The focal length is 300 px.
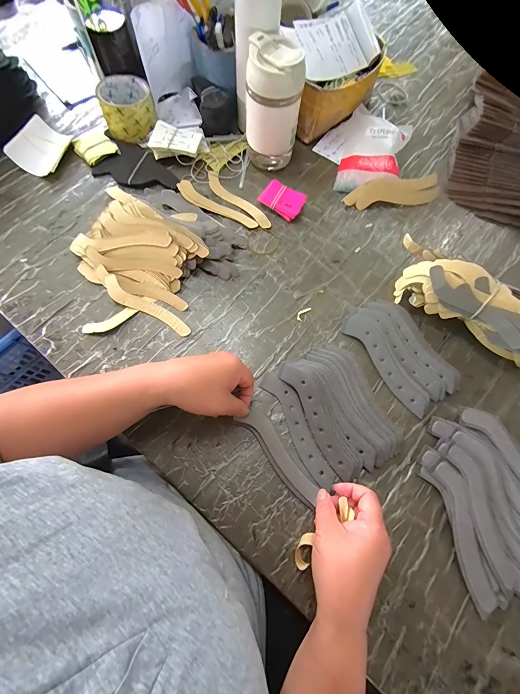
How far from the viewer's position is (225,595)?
0.246 meters

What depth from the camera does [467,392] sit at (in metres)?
0.413

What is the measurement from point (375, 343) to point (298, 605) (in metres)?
0.324

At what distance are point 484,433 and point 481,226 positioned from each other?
354mm

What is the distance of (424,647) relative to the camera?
313mm

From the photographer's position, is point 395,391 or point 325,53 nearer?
point 395,391

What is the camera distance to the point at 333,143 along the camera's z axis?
561 mm

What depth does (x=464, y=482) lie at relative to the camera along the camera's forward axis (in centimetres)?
35.3

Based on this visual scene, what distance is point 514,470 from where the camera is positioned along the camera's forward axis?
365mm

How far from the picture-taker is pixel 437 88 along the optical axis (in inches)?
24.31

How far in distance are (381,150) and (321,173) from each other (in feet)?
0.338

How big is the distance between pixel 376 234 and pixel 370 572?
18.14 inches

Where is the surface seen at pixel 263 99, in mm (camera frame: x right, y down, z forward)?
(5, -358, 433)

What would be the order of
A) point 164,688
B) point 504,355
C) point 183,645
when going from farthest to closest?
point 504,355
point 183,645
point 164,688

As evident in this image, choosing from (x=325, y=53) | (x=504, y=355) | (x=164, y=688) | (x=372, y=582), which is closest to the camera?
(x=164, y=688)

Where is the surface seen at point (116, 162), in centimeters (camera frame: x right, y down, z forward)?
(-24.6, -31.7, 51.4)

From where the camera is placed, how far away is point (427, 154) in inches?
22.05

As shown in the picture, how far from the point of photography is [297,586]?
1.077 ft

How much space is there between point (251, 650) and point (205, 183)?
23.25 inches

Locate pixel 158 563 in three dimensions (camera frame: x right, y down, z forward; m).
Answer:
(-0.076, 0.162, 0.225)

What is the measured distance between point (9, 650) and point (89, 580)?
0.043 meters

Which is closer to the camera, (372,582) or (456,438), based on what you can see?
(372,582)

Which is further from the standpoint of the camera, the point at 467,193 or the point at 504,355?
the point at 467,193
